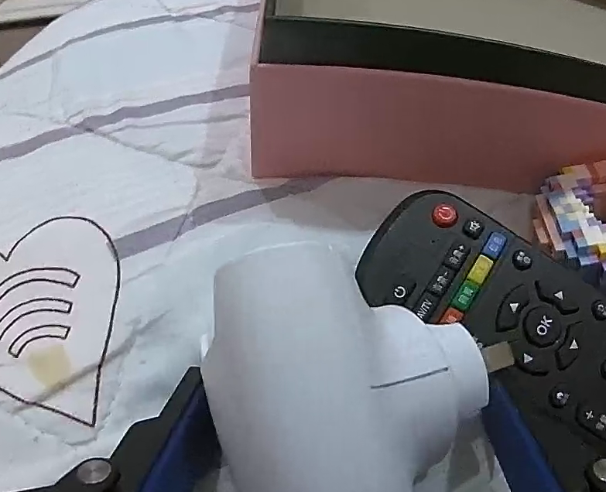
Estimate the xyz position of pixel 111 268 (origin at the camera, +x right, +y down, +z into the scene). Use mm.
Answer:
(-56, 6, 132)

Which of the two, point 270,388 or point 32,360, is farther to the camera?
point 32,360

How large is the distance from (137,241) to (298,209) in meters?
0.05

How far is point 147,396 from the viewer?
4.42 inches

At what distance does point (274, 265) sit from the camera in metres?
0.09

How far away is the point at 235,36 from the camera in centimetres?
20.9

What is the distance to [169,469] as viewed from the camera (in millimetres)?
80

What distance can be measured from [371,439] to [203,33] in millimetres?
198

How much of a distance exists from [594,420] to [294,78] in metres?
0.13

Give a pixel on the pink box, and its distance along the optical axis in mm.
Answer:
[436, 123], 140 mm

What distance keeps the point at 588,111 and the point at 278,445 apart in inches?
5.37

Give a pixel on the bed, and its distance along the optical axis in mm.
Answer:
[88,115], 169 mm

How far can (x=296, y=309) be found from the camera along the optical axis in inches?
3.22

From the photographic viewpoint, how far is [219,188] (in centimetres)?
15.3

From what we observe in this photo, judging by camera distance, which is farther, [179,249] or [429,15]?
[429,15]

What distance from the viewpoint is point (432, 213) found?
133 mm

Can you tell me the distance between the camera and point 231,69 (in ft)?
0.63

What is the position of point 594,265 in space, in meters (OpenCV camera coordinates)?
(0.087, 0.006, 0.124)

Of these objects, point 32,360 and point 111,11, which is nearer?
point 32,360

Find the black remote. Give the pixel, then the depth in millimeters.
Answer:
(552, 324), 115 millimeters
